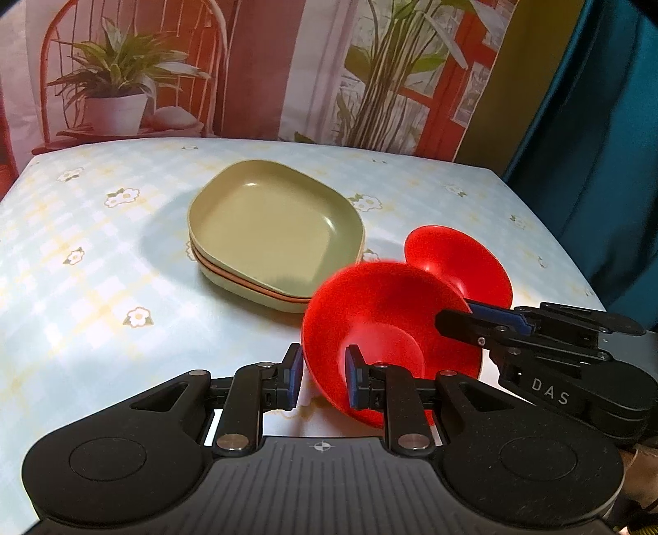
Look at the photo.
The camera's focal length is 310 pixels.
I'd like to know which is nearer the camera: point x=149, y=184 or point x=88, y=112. Point x=149, y=184
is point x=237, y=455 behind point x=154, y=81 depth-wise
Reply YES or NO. NO
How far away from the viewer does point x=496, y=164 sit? Approximately 69.2 cm
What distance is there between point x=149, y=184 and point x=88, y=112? Approximately 32.4 cm
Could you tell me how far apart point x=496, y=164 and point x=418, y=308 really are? Approximately 71.2 cm
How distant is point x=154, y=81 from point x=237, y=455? Approximately 59.1 cm
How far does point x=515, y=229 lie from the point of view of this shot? Approximately 44.5 cm
